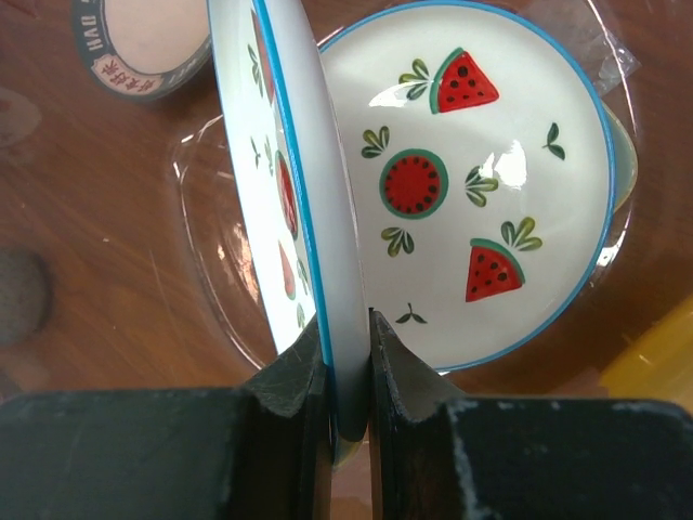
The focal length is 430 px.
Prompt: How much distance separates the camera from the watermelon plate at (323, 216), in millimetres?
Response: ~90 mm.

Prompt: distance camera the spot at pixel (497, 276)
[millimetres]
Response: ~212 mm.

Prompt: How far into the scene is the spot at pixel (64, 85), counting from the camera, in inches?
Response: ~17.7 in.

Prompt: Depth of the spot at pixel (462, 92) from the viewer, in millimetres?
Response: ~216 mm.

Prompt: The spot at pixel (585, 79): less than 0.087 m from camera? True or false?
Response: False.

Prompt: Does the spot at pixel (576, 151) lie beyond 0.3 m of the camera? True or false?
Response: False.

